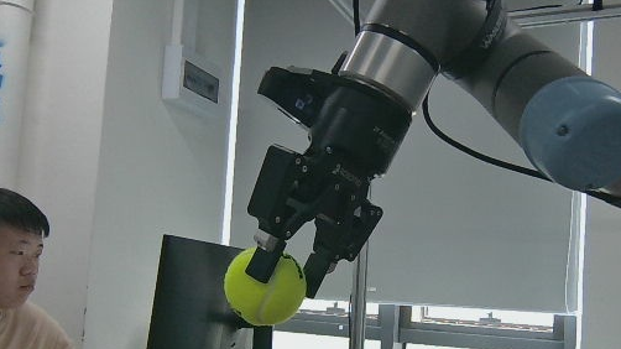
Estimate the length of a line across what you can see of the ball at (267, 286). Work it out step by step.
Physical size: about 6.7 cm
Edge pixels: (224, 286), (304, 286)
Size in pixels = 304 - 224 = 80 px
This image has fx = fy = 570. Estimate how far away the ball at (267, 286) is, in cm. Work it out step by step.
Depth = focal length * physical size / size in pixels = 570 * 6.7 / 80 = 47.7 cm
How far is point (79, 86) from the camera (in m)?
2.183
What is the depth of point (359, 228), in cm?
53.5
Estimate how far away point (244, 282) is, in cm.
47.4
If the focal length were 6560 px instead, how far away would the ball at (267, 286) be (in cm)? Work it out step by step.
Depth = focal length * physical size / size in pixels = 6560 * 6.7 / 80 = 549.4 cm
